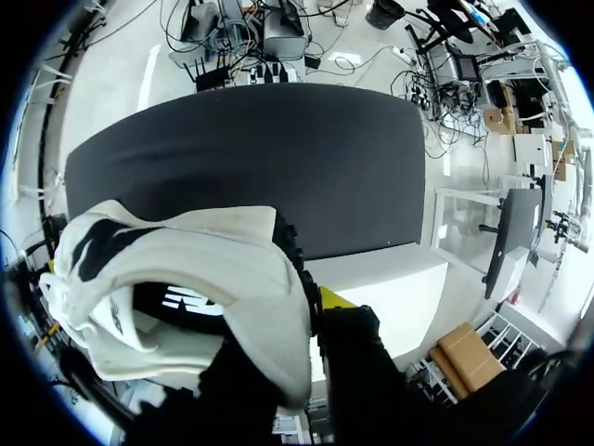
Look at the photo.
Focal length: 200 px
What is the distance between the camera and the spot at pixel x=435, y=203, in cm? Just the number. Answer: 135.5
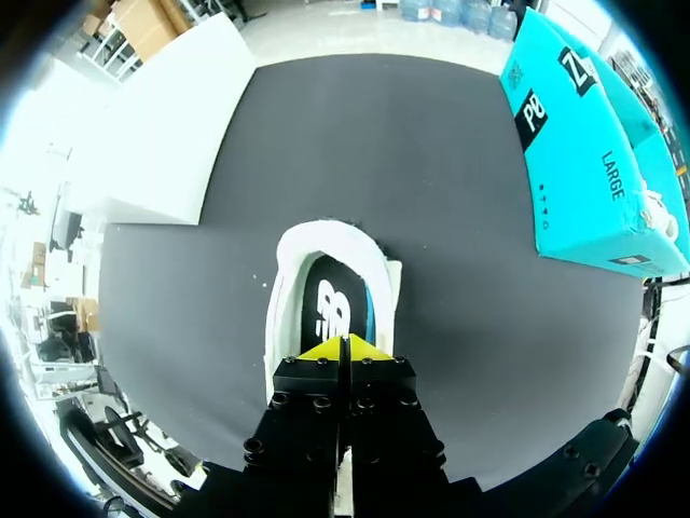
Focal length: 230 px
What is the distance between the camera and the spot at pixel x=414, y=343, in cm? Just the number. Answer: 19.6
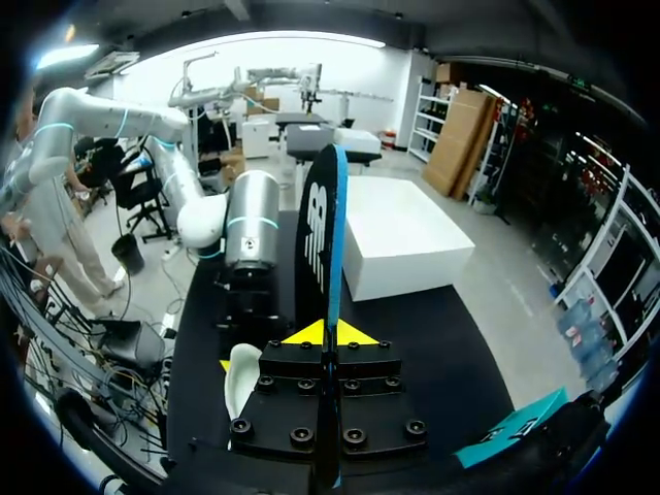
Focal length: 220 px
What is the distance between the camera and the spot at pixel x=198, y=288, in cm? Just the number. Answer: 46.5
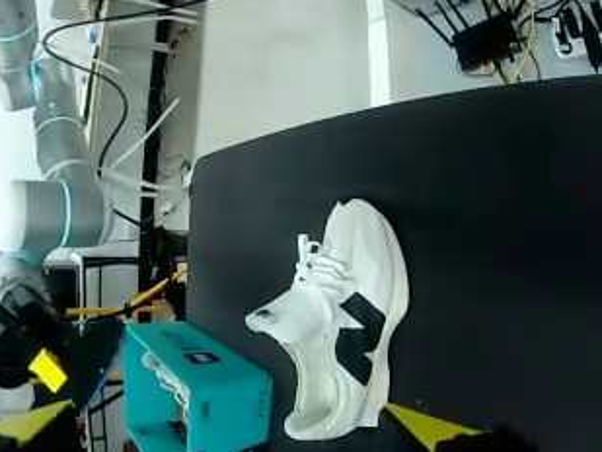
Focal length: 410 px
What is the distance between the camera and the spot at pixel x=57, y=269, in cm? Just the number. Answer: 251.9
